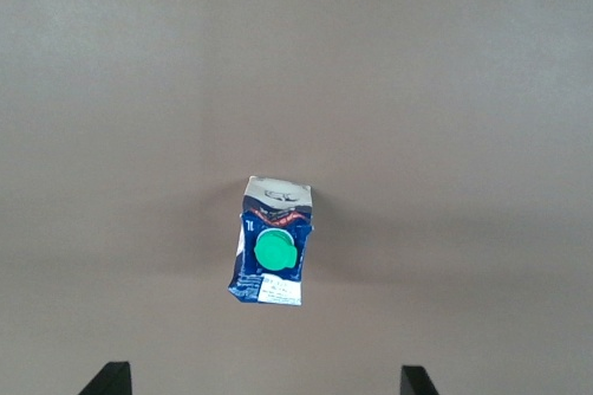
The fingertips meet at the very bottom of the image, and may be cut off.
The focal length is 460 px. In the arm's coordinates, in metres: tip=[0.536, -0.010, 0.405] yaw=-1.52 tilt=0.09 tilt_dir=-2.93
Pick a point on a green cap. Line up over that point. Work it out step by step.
Green cap: at (275, 244)
Where the gripper would land: (281, 223)
Gap right in the image ~ -0.005 m
Gap up in the image ~ -0.012 m
Image right, in the arm's axes = (cos(yaw), sin(yaw)) = (cos(-1.52), sin(-1.52)) = (0.051, -0.999)
Image up, in the arm's axes = (-sin(yaw), cos(yaw)) = (0.999, 0.051)
Move = gap right * image right + gap up * image up = -0.005 * (0.051, -0.999) + (-0.012) * (0.999, 0.051) = (-0.012, 0.004) m
New position = tip + move = (0.536, -0.010) + (-0.012, 0.004) = (0.524, -0.006) m
Length of the move = sqrt((-0.012)**2 + 0.004**2) = 0.013 m
Lined up already (within 0.02 m)? 0.013 < 0.02, so yes
